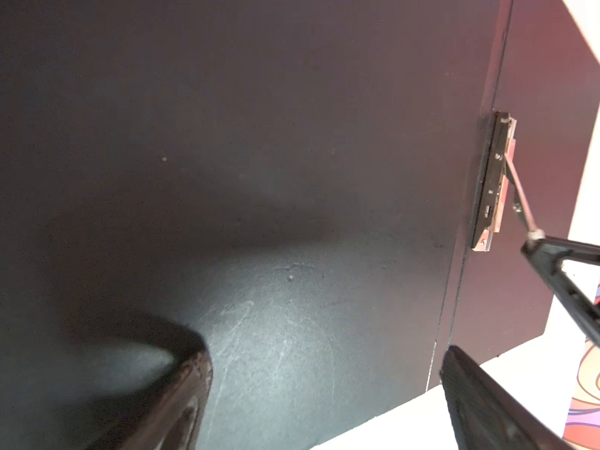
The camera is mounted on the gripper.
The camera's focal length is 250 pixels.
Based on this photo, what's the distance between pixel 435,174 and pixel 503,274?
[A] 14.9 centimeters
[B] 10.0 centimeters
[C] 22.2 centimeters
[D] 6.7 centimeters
[A] 14.9 centimeters
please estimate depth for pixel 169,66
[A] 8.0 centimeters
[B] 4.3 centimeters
[A] 8.0 centimeters
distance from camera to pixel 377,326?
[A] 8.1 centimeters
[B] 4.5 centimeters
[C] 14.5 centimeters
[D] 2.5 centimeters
[C] 14.5 centimeters
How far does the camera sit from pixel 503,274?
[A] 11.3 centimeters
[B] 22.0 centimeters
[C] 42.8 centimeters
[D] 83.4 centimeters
[B] 22.0 centimeters
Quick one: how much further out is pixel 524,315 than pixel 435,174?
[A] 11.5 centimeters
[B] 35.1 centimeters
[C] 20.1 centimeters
[A] 11.5 centimeters
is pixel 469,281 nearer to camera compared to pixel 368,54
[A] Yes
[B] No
[B] No
